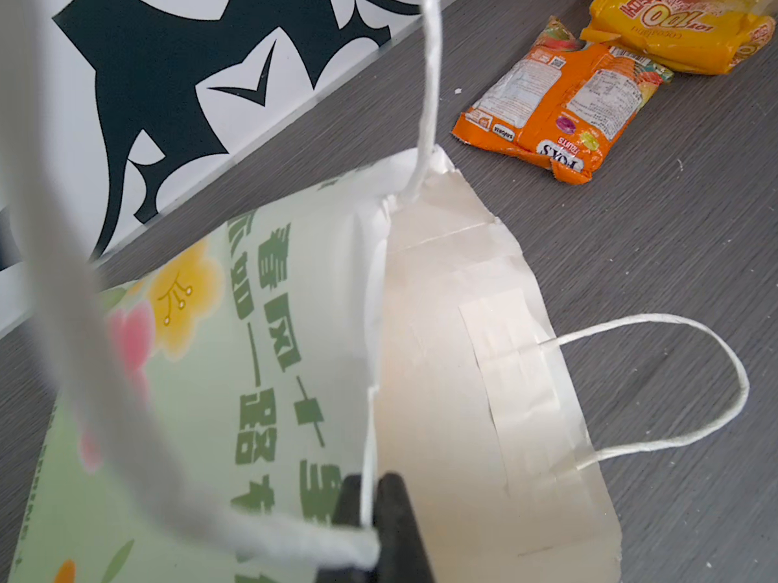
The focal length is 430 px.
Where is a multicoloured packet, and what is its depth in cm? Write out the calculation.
Position in the image: (554, 113)
Opposite edges: (515, 65), (613, 143)
Apparent size = √((613 − 515)² + (143 − 65)²) = 125 px
Real size ≈ 11.1 cm
Distance from the camera = focal length × real size / apparent size = 430 × 11.1 / 125 = 38.2 cm
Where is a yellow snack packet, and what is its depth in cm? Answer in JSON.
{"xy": [692, 5], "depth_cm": 38.3}
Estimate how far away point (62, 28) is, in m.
0.343
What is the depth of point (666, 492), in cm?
26.6
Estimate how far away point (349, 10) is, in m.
0.486
